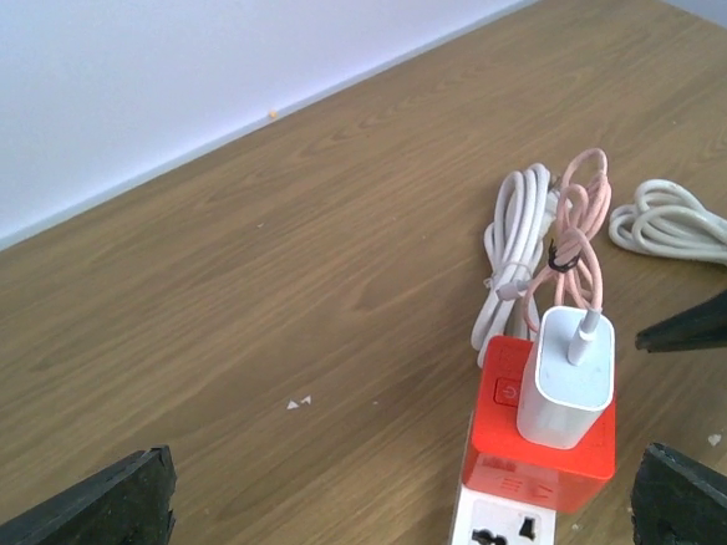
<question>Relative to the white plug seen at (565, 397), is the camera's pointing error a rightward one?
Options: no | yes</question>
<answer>no</answer>
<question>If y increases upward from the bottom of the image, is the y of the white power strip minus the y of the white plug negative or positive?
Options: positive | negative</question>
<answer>negative</answer>
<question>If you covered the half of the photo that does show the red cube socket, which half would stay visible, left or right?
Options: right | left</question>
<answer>left</answer>
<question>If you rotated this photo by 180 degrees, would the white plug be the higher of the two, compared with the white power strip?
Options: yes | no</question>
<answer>no</answer>
